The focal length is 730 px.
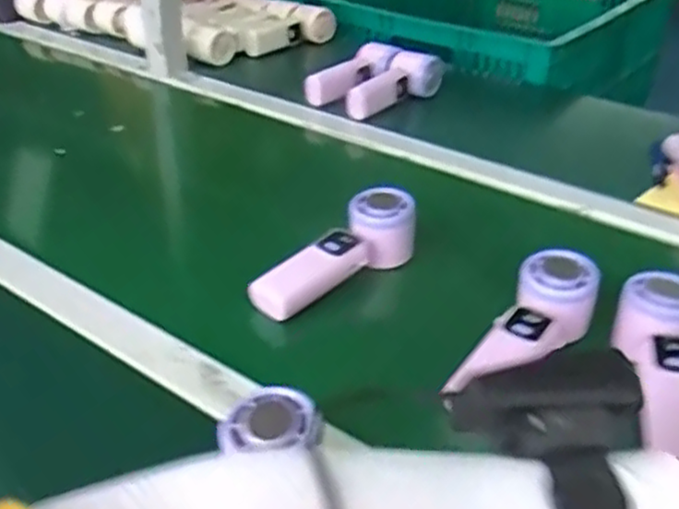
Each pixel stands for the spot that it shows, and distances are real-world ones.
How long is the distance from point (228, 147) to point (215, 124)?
0.054 meters

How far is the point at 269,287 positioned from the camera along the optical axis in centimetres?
59.2

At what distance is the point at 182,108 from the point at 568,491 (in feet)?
3.377

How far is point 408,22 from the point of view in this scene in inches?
47.81

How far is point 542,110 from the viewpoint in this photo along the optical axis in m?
1.168

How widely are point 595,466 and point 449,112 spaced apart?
98.1 centimetres

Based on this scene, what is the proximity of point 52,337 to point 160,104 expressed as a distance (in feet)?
1.496

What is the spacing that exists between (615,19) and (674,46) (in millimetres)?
403

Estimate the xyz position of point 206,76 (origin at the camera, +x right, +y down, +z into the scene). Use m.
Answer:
(-0.208, -0.277, 1.133)

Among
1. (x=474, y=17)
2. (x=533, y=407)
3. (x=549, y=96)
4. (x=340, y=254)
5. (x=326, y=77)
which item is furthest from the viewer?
(x=474, y=17)

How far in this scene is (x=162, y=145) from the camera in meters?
1.254

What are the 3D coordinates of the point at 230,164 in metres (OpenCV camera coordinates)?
(-0.192, -0.158, 1.276)

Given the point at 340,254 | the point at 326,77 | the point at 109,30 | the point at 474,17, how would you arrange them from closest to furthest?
the point at 340,254 < the point at 326,77 < the point at 109,30 < the point at 474,17

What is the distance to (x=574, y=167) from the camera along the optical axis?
1186mm

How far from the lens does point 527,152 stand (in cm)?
120.5

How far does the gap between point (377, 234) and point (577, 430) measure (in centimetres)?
38.6

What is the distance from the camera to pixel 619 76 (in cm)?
140.3

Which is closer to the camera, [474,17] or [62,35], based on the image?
[62,35]

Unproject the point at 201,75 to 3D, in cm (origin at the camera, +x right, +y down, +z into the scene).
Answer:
(-21.6, -28.1, 113.6)

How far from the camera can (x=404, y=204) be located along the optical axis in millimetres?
647

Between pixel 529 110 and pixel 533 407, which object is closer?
pixel 533 407

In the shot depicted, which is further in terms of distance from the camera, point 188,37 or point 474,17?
point 474,17

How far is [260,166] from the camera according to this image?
1271mm
